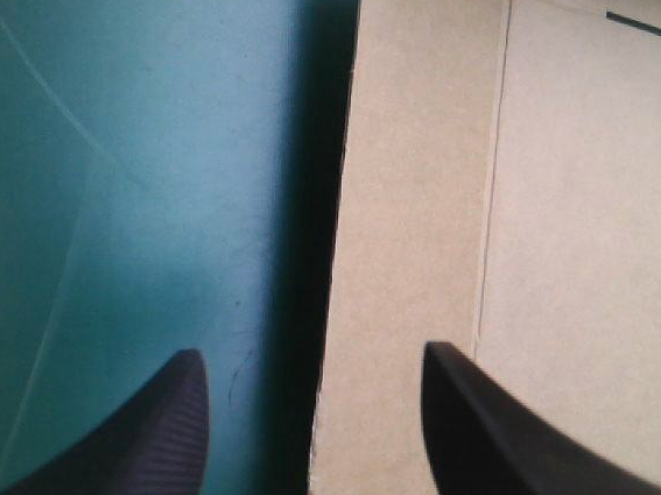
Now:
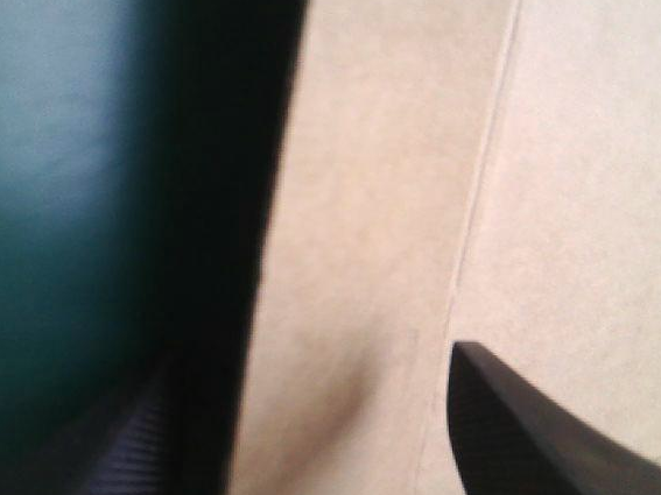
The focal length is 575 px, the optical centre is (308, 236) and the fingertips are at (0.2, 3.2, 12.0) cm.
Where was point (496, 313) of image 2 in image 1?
[516, 360]
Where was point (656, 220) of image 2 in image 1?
out of view
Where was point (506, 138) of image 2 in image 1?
[501, 242]
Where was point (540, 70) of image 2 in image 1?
[520, 198]
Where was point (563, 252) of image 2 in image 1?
[571, 324]
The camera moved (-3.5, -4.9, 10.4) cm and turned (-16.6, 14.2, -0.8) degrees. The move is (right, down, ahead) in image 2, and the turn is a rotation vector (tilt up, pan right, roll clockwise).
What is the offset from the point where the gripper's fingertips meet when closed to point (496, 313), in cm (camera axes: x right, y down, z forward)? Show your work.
In image 1: (516, 360)
Lens distortion: small
Without the rotation = (516, 360) rotated by (16.6, -14.2, 0.8) degrees = (362, 190)
Disparity in x = 362 − 496 = -134 px
Pixels from centre = 362 − 308 = 54 px
Depth = (focal length × move right − pixels from centre × move ahead) / disparity = (575 × (-3.5) − 54 × 10.4) / (-134) = (-2012.5 − 561.6) / (-134) = -2574.1 / (-134) = 19.2 cm
Right of the camera = (x − centre x) × depth / focal length = (496 − 308) × 19.2 / 575 = 6.3 cm
Down from the camera = (y − centre y) × depth / focal length = (313 − 236) × 19.2 / 575 = 2.6 cm
Offset = (right, down, depth) − fingertips = (6.3, 2.6, 19.2) − (0.2, 3.2, 12.0) = (6.1, -0.6, 7.2) cm
Between the fingers? no
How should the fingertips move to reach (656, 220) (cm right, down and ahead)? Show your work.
In image 1: out of view, so can't triangulate
Estimated depth ≈ 24.0 cm
Right of the camera ≈ 14.3 cm
Down from the camera ≈ -0.7 cm
Offset = (right, down, depth) − fingertips = (14.3, -0.7, 24.0) − (0.2, 3.2, 12.0) = (14.1, -3.9, 12.0) cm
Between the fingers? no
